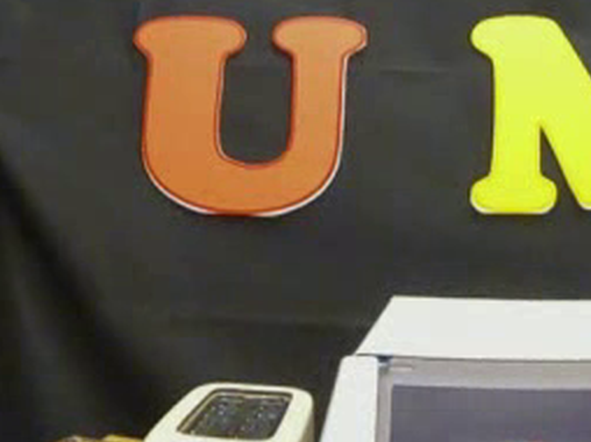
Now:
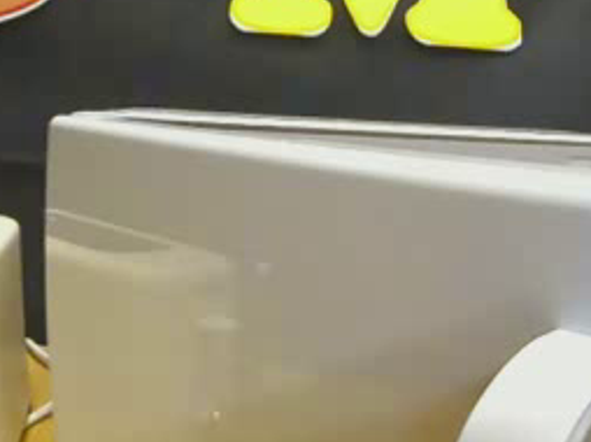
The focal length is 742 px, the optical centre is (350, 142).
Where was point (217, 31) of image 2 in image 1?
[462, 213]
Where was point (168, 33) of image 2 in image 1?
[421, 216]
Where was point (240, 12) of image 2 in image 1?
[480, 197]
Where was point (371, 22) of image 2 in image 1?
[590, 197]
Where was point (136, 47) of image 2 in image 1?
[395, 229]
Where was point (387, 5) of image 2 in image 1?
out of view
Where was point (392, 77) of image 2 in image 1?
out of view
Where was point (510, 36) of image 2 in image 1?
out of view
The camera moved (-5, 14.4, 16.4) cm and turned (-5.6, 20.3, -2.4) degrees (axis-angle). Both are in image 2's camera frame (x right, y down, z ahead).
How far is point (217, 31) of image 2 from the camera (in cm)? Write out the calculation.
Same point in image 1: (462, 213)
Lens distortion: too large to triangulate
Depth ≈ 81.0 cm
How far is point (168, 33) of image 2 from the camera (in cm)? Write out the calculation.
Same point in image 1: (421, 216)
Lens distortion: too large to triangulate
Depth ≈ 79.4 cm
